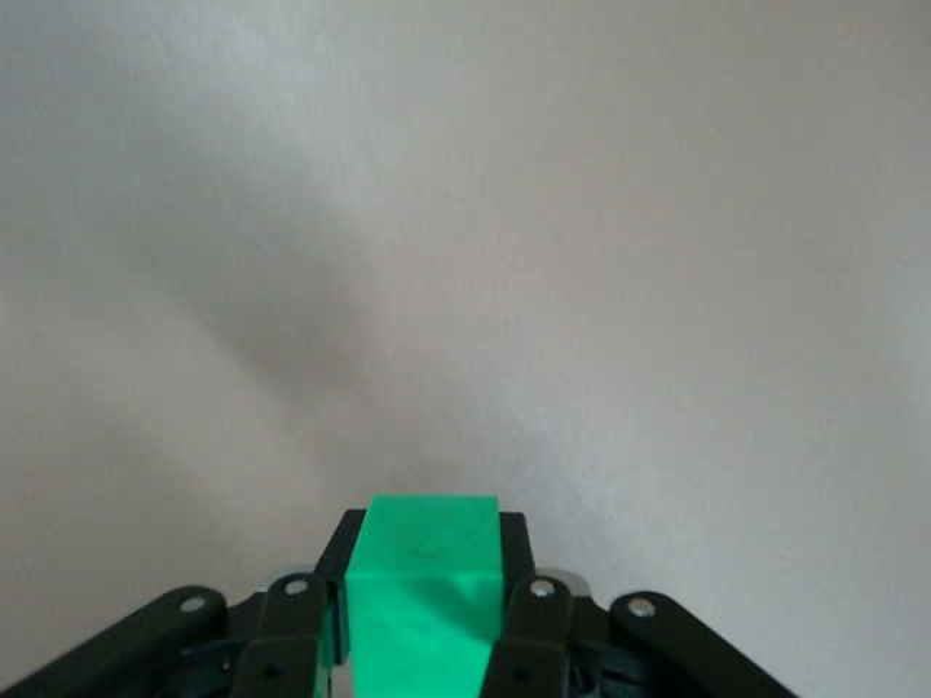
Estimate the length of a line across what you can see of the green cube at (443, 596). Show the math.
Actual size ~ 3.6 cm
Opposite edges: (341, 596), (504, 596)
Size in pixels = 504 - 341 = 163 px
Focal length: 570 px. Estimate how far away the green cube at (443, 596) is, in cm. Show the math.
Depth = focal length * actual size / size in pixels = 570 * 3.6 / 163 = 12.6 cm
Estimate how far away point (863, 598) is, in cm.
32.2
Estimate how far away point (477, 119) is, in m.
0.23
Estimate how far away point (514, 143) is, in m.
0.24
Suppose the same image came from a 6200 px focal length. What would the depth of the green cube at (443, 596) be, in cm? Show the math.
Depth = focal length * actual size / size in pixels = 6200 * 3.6 / 163 = 136.9 cm
